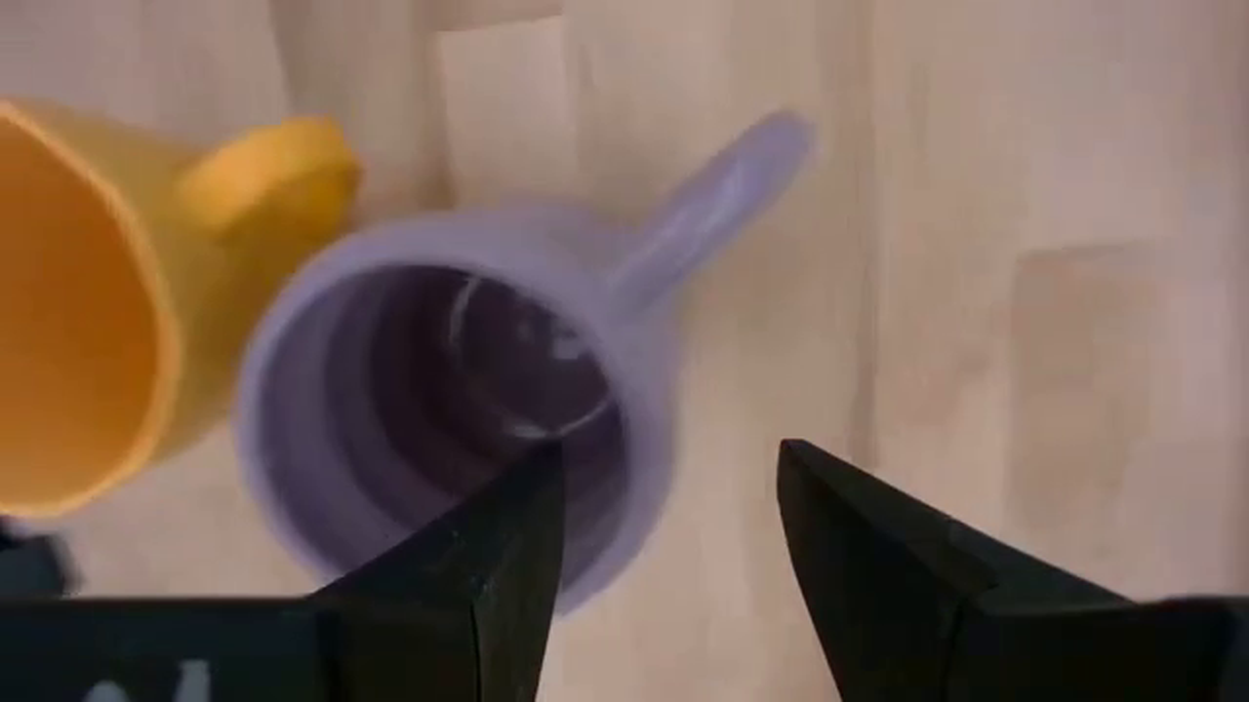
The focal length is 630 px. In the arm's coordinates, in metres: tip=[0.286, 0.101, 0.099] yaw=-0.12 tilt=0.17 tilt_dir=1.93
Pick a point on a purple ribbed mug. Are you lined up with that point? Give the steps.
Purple ribbed mug: pixel (461, 342)
Where the gripper would land: (679, 450)
Error right in the image ~ -0.073 m
Error up in the image ~ -0.001 m
Image right, in the arm's axes = (cos(yaw), sin(yaw)) = (cos(-0.12), sin(-0.12)) = (0.993, -0.120)
Image up, in the arm's axes = (-sin(yaw), cos(yaw)) = (0.120, 0.993)
Move = error right * image right + error up * image up = -0.073 * (0.993, -0.120) + (-0.001) * (0.120, 0.993) = (-0.073, 0.008) m
Goal = tip + move = (0.286, 0.101) + (-0.073, 0.008) = (0.213, 0.109) m
Distance to move = sqrt((-0.073)**2 + 0.008**2) = 0.073 m
Lined up (within 0.02 m)? 0.073 >= 0.02, so no
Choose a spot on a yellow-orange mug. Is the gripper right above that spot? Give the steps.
Yellow-orange mug: pixel (159, 233)
Where the gripper would land: (679, 450)
Error right in the image ~ -0.100 m
Error up in the image ~ 0.038 m
Image right, in the arm's axes = (cos(yaw), sin(yaw)) = (cos(-0.12), sin(-0.12)) = (0.993, -0.120)
Image up, in the arm's axes = (-sin(yaw), cos(yaw)) = (0.120, 0.993)
Move = error right * image right + error up * image up = -0.100 * (0.993, -0.120) + 0.038 * (0.120, 0.993) = (-0.095, 0.050) m
Goal = tip + move = (0.286, 0.101) + (-0.095, 0.050) = (0.191, 0.151) m
Distance to move = sqrt((-0.095)**2 + 0.050**2) = 0.107 m
Lined up (within 0.02 m)? 0.107 >= 0.02, so no
